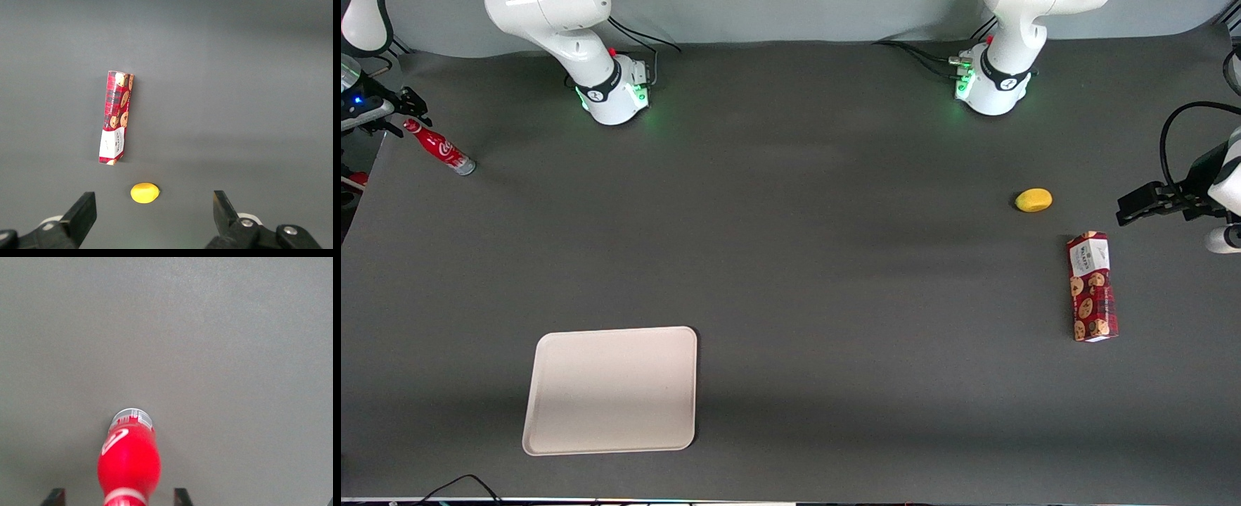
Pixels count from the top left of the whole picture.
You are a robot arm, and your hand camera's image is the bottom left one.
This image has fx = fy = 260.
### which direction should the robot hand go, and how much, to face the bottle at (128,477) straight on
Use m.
0.007 m to the right and 0.010 m up

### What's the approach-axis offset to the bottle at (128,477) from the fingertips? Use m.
~0.007 m

